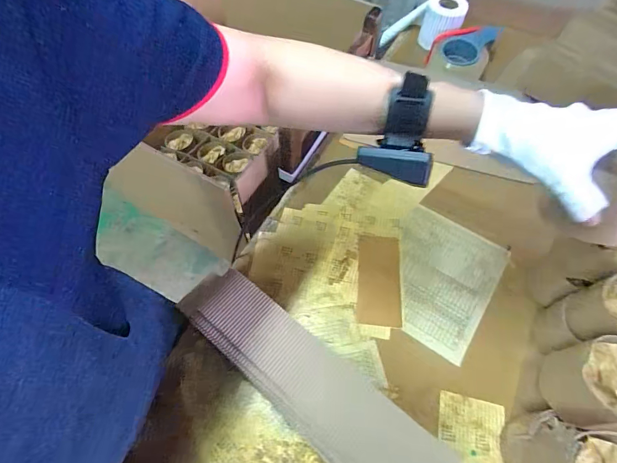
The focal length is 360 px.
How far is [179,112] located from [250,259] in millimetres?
319

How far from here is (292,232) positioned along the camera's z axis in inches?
23.06

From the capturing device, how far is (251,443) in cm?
43.3

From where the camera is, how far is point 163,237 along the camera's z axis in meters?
1.58

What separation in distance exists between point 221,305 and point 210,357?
77 mm

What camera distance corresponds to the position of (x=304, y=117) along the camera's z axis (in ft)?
1.12

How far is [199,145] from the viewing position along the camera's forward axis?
1116 mm

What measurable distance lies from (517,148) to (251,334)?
345 mm

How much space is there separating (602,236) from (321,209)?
14.81 inches

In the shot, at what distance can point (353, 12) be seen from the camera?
865mm

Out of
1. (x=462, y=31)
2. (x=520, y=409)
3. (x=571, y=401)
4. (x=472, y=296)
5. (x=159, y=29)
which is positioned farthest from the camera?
(x=462, y=31)

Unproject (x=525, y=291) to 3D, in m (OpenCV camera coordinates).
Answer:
(0.330, 0.092, 0.546)

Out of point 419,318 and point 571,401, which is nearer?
point 571,401

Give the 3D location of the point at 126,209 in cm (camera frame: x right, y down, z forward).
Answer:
(-79.3, -9.7, 156.3)

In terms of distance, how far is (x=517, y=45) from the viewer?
80.9 centimetres

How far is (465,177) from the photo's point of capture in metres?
0.64

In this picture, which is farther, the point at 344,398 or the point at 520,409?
the point at 520,409

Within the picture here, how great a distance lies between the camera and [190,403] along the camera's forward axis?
0.46 metres

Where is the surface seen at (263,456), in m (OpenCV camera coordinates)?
(-0.053, 0.267, 0.426)

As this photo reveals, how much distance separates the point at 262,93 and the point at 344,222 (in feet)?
1.02

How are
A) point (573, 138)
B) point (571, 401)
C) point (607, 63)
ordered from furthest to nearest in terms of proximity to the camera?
point (607, 63) → point (571, 401) → point (573, 138)

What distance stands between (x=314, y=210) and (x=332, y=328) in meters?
0.20

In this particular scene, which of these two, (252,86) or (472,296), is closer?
(252,86)
